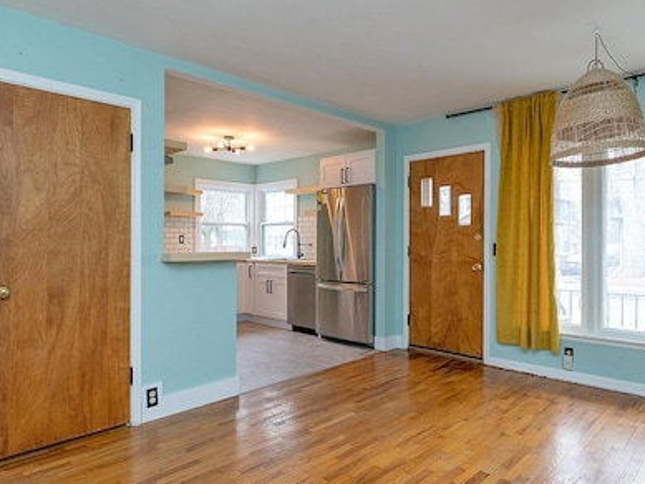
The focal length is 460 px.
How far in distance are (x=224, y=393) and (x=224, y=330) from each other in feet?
1.49

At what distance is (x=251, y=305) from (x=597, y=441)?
5.16 m

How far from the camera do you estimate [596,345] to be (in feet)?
11.5

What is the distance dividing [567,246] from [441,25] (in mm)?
2147

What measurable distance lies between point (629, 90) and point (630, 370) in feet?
7.33

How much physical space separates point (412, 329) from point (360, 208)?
1.42 metres

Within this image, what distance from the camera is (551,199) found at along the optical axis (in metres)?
3.62

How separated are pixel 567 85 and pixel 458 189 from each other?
133 cm

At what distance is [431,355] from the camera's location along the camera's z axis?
180 inches

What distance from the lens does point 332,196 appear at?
544cm

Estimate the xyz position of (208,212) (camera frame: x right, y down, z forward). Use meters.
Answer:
(-1.71, -0.45, 7.24)

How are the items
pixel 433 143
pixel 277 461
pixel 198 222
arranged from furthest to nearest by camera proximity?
pixel 198 222
pixel 433 143
pixel 277 461

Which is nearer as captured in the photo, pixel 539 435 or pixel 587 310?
pixel 539 435

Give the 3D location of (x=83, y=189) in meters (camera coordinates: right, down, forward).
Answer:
(-1.37, -0.31, 2.82)

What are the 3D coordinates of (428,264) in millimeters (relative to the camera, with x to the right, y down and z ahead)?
(1112, 229, 4696)

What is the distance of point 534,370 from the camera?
3.85 m

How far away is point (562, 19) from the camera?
246 centimetres

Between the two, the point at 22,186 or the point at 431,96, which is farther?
the point at 431,96

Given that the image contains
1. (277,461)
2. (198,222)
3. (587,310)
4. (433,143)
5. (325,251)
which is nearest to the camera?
(277,461)

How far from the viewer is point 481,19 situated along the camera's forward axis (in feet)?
8.22

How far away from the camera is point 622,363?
3355mm

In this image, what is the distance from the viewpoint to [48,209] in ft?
8.88

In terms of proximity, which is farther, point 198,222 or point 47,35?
point 198,222
